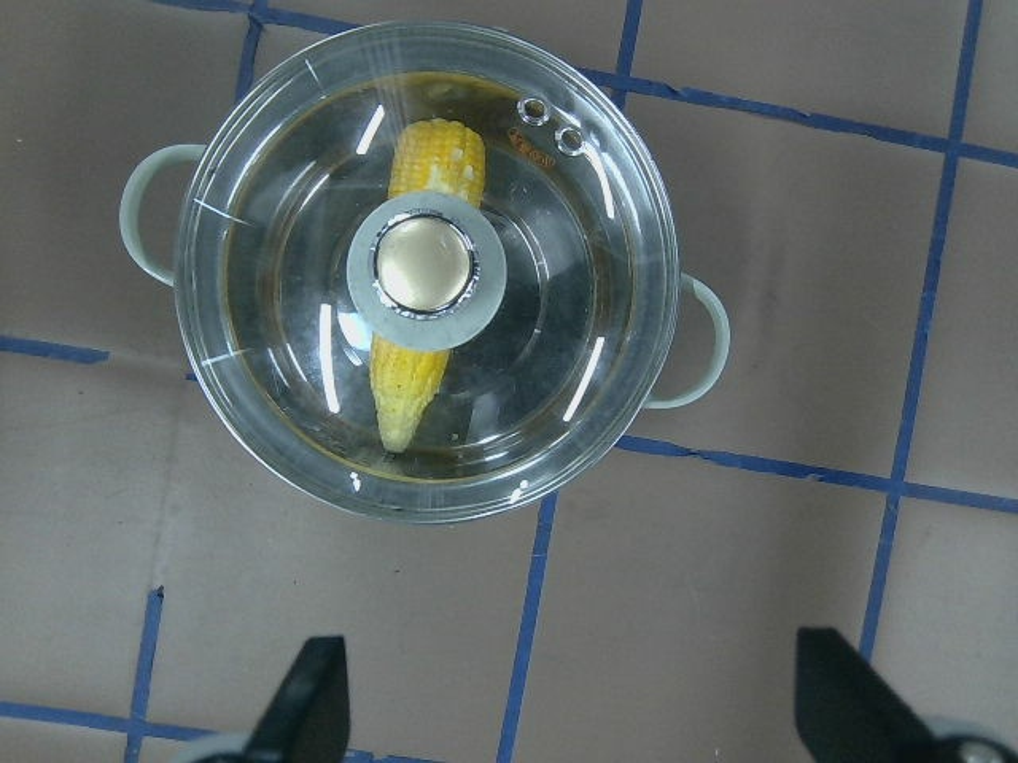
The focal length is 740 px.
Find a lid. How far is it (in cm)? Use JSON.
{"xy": [430, 255], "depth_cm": 29.5}
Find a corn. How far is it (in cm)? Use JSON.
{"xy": [439, 154], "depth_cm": 39.3}
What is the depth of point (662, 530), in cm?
50.2
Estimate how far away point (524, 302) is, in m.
0.456
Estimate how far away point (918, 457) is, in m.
0.512
